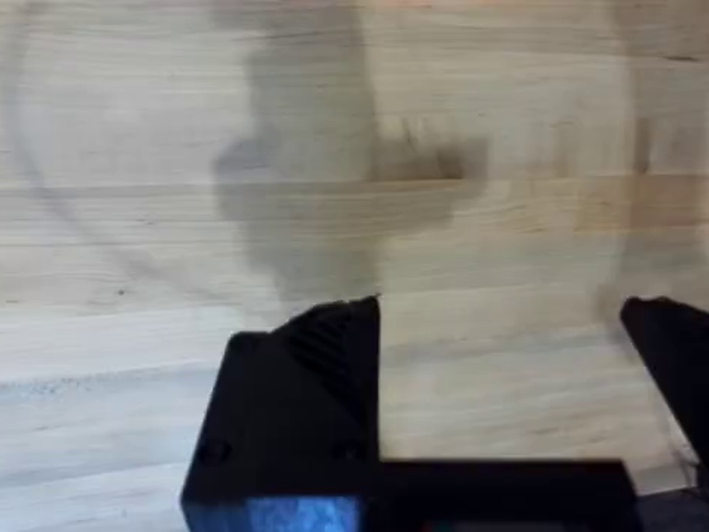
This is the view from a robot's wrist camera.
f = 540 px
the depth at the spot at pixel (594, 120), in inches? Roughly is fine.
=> It's about 16 inches away.
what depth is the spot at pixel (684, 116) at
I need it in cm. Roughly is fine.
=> About 43 centimetres.
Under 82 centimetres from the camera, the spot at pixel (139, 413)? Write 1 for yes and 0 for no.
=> 1
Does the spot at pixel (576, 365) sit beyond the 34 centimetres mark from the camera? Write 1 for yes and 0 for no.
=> 1
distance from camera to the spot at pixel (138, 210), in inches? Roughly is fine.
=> The depth is 15 inches.
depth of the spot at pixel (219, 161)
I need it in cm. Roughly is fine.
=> 37 centimetres.
